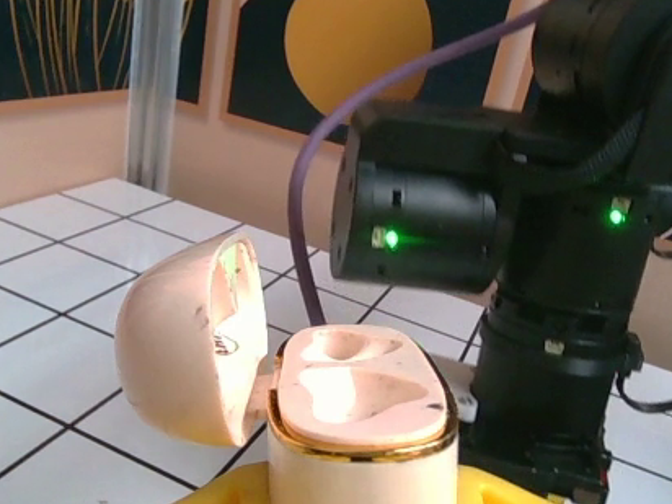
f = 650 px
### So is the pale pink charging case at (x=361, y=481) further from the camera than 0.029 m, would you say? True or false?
true

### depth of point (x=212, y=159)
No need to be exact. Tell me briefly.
About 0.85 m.

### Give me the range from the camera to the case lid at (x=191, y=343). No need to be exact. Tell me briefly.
Somewhere near 0.07 m.

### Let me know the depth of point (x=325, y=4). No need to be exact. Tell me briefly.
0.74 m from the camera.

